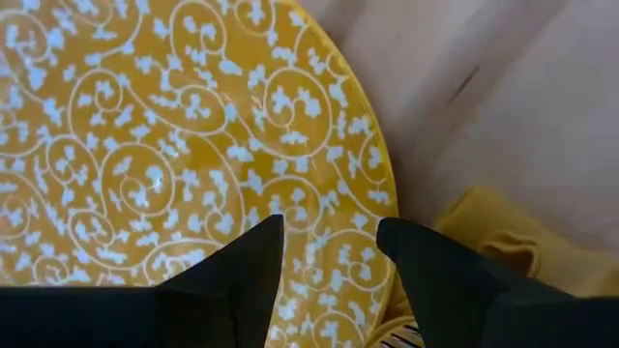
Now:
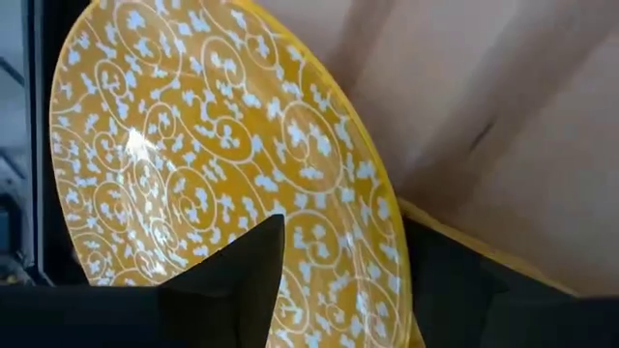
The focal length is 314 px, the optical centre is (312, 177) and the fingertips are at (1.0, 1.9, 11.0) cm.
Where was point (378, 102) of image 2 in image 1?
[360, 61]
